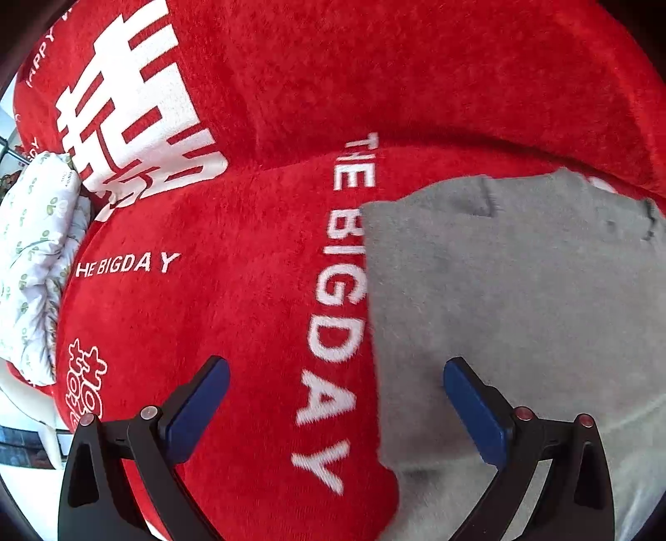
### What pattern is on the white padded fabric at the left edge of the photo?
It has a scattered print of small green motifs on a white background.

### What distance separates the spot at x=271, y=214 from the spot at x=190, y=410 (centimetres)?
18.7 cm.

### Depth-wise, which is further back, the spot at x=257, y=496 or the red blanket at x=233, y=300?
The red blanket at x=233, y=300.

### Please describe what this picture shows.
A gripper with two blue-padded jaws is held over a grey piece of fabric lying on a red cloth with white lettering and symbols.

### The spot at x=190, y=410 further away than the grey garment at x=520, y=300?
No.

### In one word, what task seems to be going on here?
Folding

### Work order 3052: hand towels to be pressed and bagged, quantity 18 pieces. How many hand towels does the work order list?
18 pieces

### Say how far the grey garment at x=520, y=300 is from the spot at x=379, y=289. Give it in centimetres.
8.7 cm.

